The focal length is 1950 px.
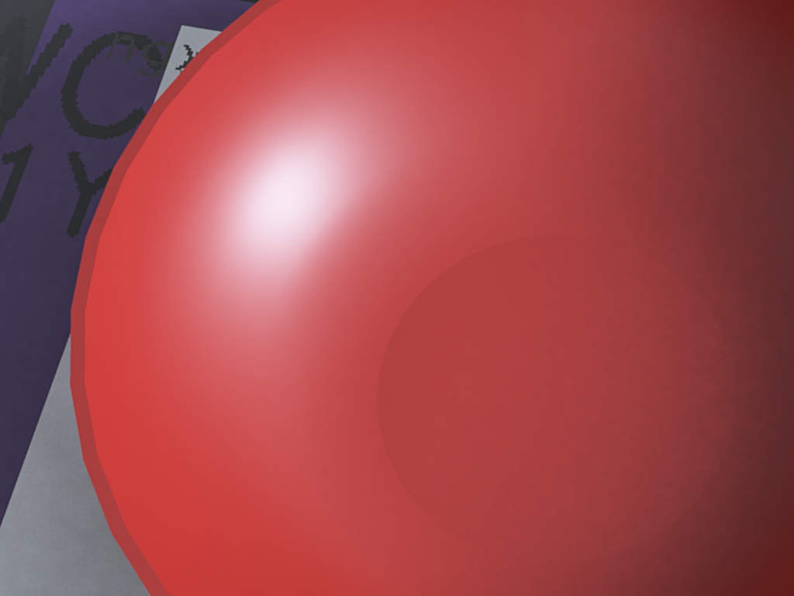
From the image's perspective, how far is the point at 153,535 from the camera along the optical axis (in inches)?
15.16

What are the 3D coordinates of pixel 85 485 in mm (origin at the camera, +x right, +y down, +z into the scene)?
(-69, 42, 436)

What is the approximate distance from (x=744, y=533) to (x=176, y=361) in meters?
0.125

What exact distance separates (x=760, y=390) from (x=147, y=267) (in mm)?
135

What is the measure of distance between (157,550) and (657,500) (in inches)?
4.24

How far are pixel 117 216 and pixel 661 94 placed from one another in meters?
0.127

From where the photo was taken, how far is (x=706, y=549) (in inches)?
16.07

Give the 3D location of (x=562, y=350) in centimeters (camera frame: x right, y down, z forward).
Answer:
(3.7, 1.2, 43.3)

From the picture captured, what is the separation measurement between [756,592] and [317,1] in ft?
0.518

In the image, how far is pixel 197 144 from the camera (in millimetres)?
426

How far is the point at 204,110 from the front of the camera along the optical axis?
0.425 meters

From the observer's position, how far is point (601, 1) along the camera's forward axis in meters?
0.440

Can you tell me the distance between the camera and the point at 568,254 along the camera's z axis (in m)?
0.443

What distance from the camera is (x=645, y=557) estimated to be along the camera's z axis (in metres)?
0.409

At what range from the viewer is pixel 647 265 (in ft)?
1.443

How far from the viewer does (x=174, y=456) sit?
406 millimetres

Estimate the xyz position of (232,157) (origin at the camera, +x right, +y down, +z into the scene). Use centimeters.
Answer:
(-3.7, -3.1, 43.3)

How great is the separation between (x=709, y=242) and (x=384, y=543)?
100 millimetres
